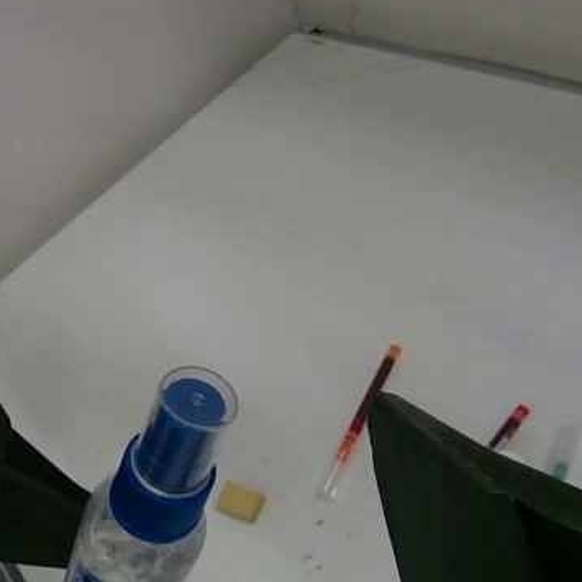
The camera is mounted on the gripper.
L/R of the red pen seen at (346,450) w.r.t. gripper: right
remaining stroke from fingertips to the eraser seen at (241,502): 13.8 cm
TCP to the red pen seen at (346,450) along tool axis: 16.8 cm
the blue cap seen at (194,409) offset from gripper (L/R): 0.2 cm to the right
